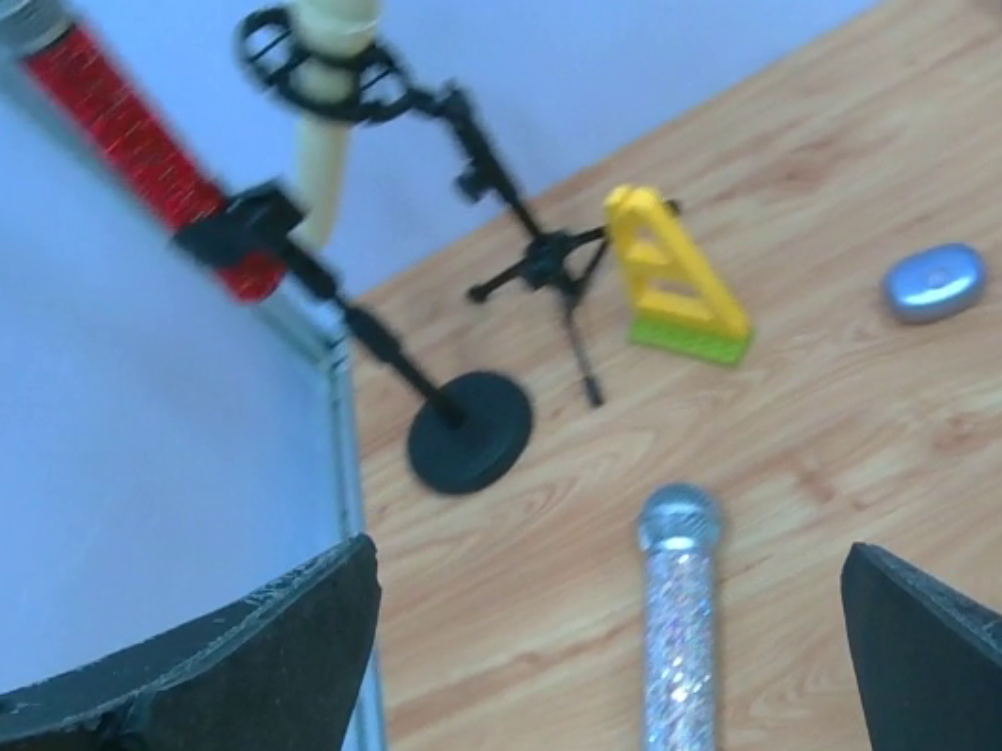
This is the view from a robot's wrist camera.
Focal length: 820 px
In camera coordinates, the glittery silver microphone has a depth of 43.2 cm.
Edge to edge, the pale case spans 6.3 cm.
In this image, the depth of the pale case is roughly 51.8 cm.
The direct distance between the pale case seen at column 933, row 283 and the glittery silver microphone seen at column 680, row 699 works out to 30.4 cm.
